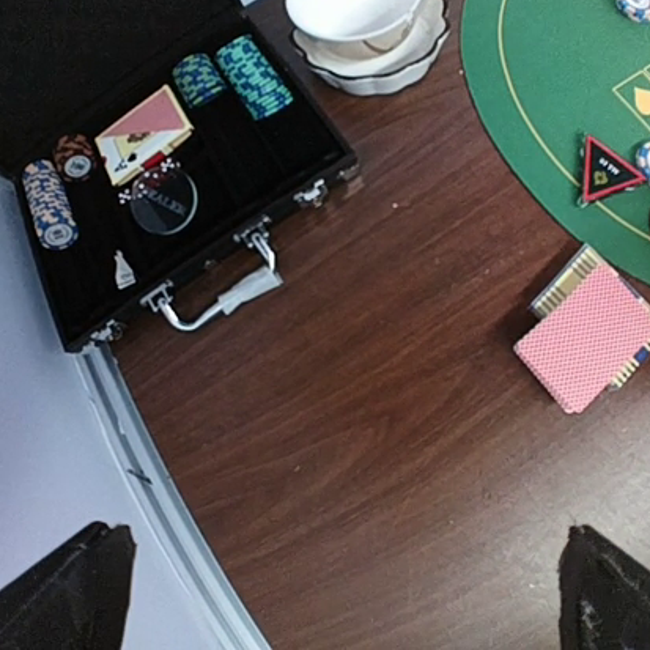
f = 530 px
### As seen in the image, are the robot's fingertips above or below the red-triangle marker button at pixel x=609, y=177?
Below

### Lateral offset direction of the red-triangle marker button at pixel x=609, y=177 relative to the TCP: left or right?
Right

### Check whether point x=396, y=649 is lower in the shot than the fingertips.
Yes

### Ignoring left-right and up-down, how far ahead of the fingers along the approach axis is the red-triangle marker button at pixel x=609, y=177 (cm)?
32.4 cm

